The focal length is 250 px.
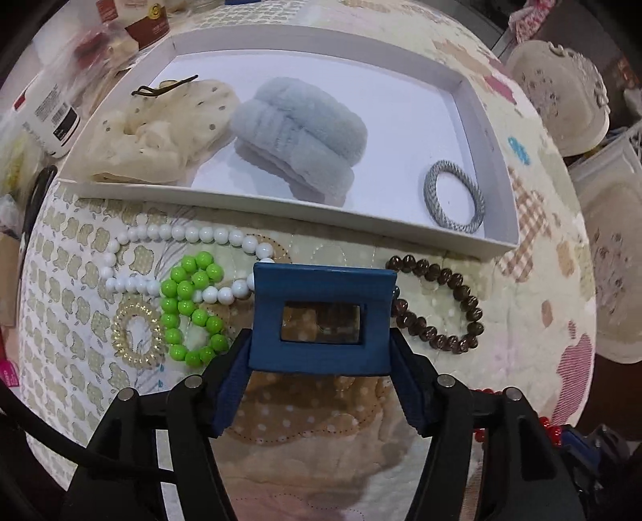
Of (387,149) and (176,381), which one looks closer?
(176,381)

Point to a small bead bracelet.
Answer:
[185, 297]

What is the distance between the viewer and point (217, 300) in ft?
0.405

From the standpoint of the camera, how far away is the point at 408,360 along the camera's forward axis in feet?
0.293

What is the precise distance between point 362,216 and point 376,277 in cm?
3.1

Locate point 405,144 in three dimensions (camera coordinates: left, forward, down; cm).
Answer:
(-6.5, 16.4, -9.6)

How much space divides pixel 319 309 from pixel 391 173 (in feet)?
0.338

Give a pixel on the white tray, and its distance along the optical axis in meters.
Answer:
(428, 127), 0.175 meters

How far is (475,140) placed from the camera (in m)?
0.172

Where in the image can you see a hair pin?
(165, 86)

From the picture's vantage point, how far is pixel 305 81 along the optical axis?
0.554 feet

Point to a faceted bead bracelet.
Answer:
(473,313)

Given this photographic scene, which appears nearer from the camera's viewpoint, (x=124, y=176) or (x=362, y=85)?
(x=124, y=176)

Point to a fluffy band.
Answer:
[299,132]

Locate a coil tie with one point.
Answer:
[118, 333]

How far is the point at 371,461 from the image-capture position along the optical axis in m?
0.116

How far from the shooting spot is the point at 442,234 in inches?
4.83

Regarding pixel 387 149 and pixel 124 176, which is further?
pixel 387 149

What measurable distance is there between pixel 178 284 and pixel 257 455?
0.348ft

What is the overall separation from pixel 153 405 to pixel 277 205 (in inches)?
4.06

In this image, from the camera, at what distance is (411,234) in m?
0.130

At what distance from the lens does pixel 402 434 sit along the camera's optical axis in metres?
0.122

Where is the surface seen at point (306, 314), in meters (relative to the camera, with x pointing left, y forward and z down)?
(0.008, 0.131, 0.024)
